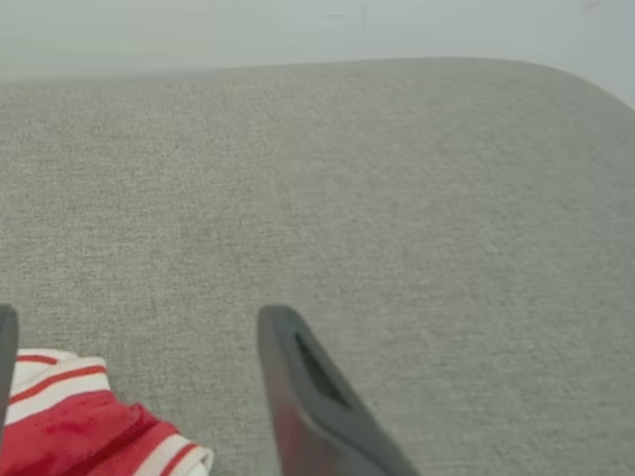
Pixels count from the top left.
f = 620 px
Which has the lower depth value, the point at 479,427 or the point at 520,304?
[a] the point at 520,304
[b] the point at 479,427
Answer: [b]
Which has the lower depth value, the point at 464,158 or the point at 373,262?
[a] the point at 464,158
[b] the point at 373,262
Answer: [b]
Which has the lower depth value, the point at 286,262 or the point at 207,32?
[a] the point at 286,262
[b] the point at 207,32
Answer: [a]
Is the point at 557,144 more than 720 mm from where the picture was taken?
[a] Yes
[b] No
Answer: [b]
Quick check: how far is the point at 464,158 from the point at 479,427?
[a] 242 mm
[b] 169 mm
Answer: [b]
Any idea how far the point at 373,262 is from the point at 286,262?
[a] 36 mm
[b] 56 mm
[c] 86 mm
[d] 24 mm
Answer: [a]
